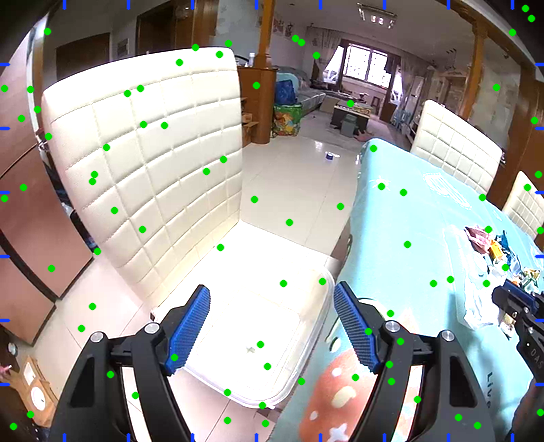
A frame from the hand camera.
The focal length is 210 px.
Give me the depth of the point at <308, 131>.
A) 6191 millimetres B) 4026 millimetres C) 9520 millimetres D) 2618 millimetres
D
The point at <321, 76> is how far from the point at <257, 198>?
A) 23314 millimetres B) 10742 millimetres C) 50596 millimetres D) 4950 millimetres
D
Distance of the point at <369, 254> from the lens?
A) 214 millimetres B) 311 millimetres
A
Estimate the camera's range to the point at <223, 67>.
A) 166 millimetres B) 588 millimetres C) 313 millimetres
C
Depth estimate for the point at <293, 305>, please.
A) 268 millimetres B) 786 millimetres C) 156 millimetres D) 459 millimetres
D
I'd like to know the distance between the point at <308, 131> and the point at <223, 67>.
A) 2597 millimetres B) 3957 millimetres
A
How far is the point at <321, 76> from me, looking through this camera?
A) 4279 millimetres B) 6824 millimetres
A
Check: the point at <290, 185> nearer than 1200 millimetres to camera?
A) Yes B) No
B
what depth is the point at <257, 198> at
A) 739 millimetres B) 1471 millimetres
B
